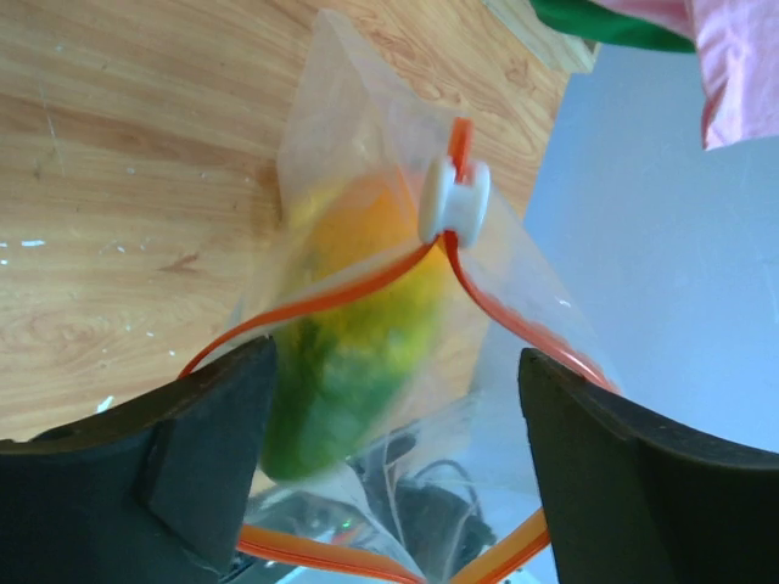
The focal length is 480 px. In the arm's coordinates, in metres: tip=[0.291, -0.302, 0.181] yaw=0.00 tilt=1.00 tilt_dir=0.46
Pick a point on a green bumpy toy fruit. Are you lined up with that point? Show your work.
Green bumpy toy fruit: pixel (318, 392)
Spot straight below the gripper: (123, 233)
Error right in the image: about -0.019 m, ignoring height (the point only appears right of the landing spot because of the viewpoint)
Error up in the image: about -0.010 m
Image right, in the arm's axes = (cos(yaw), sin(yaw)) = (cos(0.00), sin(0.00)) = (1.000, 0.000)
Image up, in the arm's axes = (-sin(yaw), cos(yaw)) = (0.000, 1.000)
Move = error right * image right + error up * image up = -0.019 * (1.000, 0.000) + (-0.010) * (0.000, 1.000) = (-0.019, -0.010) m
New position = tip + move = (0.291, -0.302) + (-0.019, -0.010) = (0.272, -0.312) m
Length of the move = sqrt((-0.019)^2 + (-0.010)^2) = 0.021 m
Lined up (within 0.02 m)? 0.021 >= 0.02, so no
